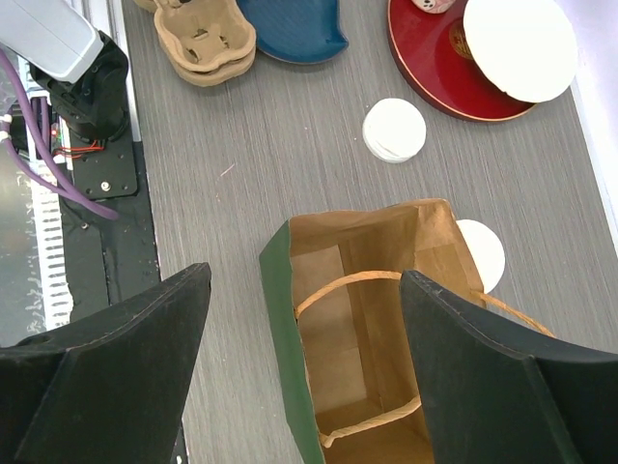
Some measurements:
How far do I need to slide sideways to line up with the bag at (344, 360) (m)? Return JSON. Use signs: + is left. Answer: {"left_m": -0.046}
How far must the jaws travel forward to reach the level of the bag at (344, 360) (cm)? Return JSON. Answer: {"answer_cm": 10.6}
